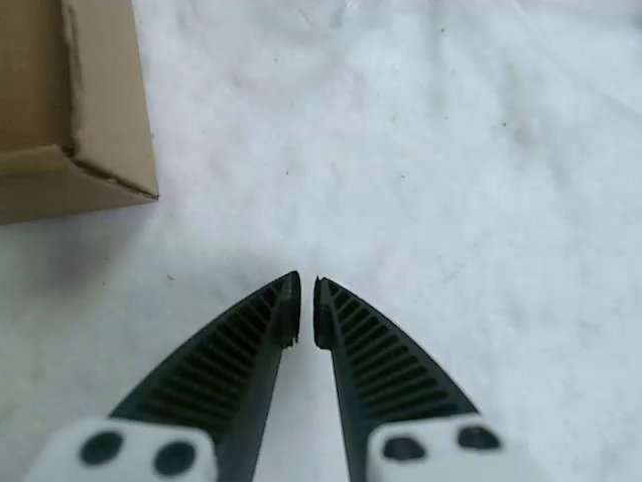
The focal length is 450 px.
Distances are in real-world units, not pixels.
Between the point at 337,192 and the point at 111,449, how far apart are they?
13.6 centimetres

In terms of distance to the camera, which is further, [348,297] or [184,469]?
[348,297]

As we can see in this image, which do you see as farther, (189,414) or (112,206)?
(112,206)

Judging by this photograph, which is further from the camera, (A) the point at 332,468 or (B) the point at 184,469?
(A) the point at 332,468

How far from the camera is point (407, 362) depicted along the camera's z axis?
100 mm

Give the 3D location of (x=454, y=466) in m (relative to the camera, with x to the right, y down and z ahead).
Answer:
(0.021, 0.035, 0.070)

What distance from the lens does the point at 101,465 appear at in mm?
71

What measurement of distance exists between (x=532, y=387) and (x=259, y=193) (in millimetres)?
141

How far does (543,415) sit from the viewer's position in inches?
7.47

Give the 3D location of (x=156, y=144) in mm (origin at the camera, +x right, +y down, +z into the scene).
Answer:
(-68, -40, 189)

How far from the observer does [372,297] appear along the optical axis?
189mm

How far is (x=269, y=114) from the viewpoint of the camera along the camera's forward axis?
7.64 inches

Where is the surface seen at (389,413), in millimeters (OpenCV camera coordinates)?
(13, 33, 87)

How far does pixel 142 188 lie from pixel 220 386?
0.310ft

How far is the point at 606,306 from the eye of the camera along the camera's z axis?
196 mm

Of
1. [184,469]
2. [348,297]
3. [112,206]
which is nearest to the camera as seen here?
[184,469]

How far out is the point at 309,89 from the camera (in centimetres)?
19.6

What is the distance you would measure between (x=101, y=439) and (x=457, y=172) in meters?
0.167

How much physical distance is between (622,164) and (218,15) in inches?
7.48

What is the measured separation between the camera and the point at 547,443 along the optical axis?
189 millimetres

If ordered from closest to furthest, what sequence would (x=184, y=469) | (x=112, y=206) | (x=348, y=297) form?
(x=184, y=469)
(x=348, y=297)
(x=112, y=206)

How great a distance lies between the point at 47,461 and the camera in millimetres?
70

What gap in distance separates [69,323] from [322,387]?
10.3 cm
